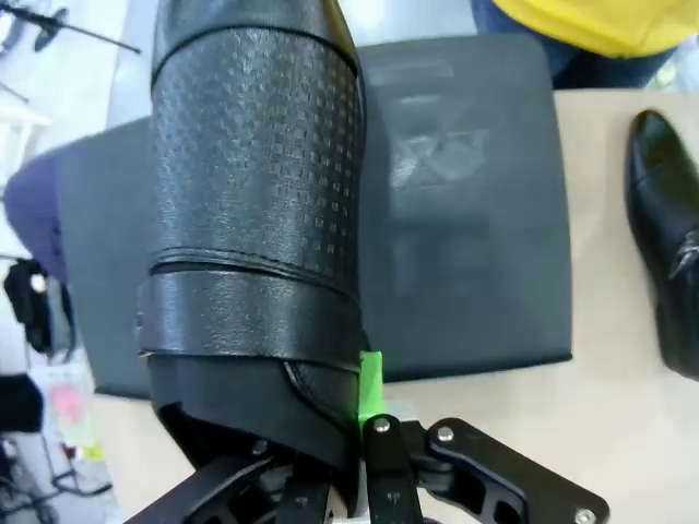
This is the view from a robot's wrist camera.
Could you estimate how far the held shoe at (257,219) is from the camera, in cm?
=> 9.6
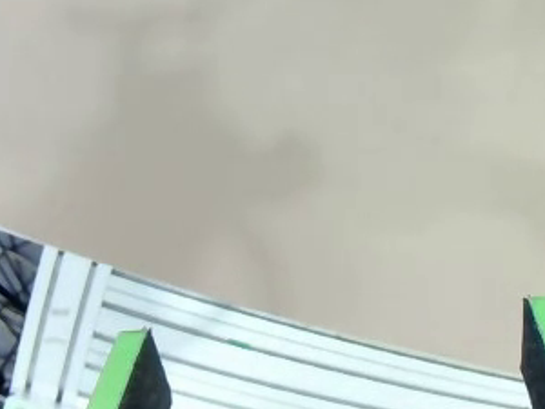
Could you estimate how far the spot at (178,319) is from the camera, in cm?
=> 57.0
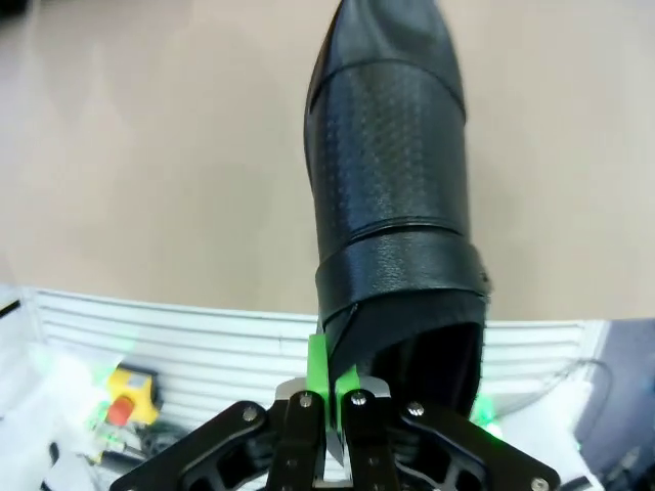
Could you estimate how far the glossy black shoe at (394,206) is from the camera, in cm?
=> 12.3
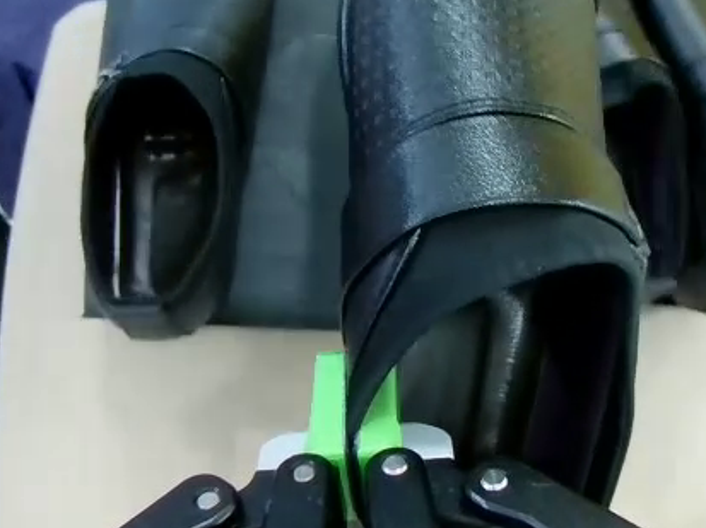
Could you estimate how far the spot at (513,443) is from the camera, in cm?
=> 15.2
